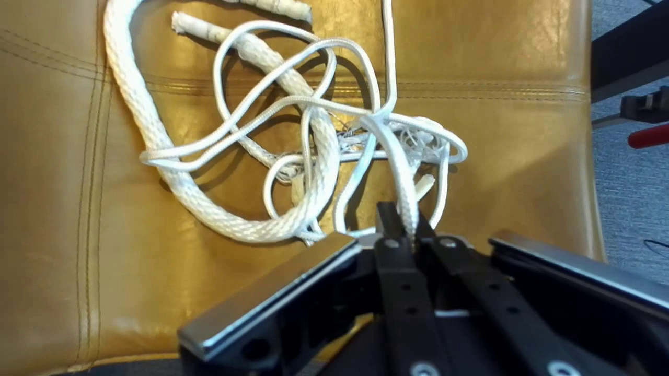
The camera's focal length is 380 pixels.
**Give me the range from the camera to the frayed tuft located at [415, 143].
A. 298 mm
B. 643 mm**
A

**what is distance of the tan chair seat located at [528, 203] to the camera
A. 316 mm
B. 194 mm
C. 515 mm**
A

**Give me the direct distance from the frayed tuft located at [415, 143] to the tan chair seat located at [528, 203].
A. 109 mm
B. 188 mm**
A

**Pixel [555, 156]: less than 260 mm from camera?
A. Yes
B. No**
B

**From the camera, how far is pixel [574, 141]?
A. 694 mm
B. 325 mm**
B

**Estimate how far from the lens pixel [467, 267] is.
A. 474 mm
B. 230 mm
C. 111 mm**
C

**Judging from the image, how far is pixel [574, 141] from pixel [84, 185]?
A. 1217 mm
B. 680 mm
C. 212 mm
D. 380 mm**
D

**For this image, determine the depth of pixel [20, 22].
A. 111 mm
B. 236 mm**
B

